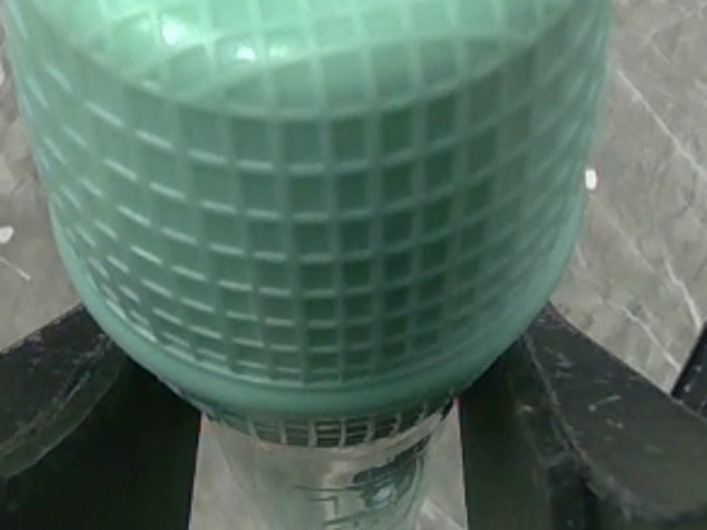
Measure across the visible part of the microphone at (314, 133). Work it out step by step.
Physical size ≈ 3.7 cm
Edges: (34, 145), (593, 122)
Apparent size = √((593 - 34)² + (145 - 122)²) = 559 px
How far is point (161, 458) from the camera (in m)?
0.107
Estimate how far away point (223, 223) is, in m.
0.063
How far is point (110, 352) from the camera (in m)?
0.097
